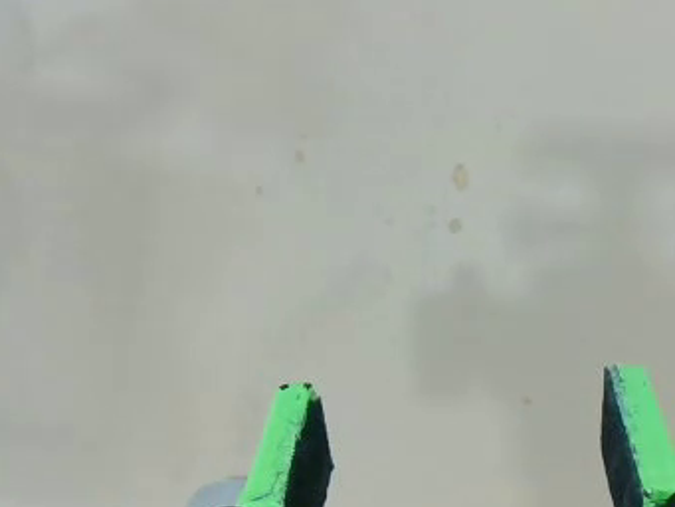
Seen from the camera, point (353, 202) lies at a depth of 340mm.
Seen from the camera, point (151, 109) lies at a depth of 365mm.
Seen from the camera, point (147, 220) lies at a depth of 369mm.
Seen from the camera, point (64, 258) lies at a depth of 385mm.
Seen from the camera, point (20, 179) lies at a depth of 390mm.
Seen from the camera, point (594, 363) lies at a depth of 315mm.
